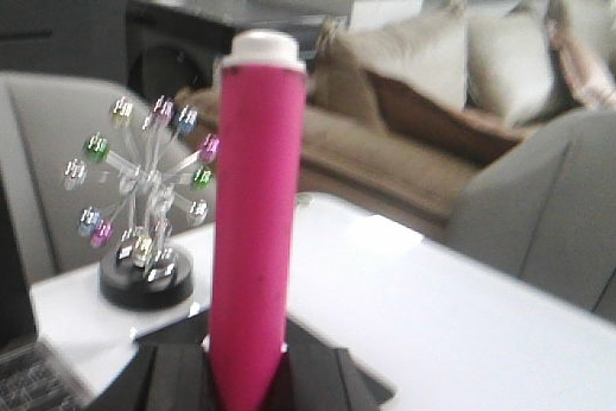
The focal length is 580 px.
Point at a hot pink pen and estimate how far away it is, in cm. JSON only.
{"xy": [261, 71], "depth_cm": 9.0}
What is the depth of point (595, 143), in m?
0.842
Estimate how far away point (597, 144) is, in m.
0.841
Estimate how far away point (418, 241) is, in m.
0.806
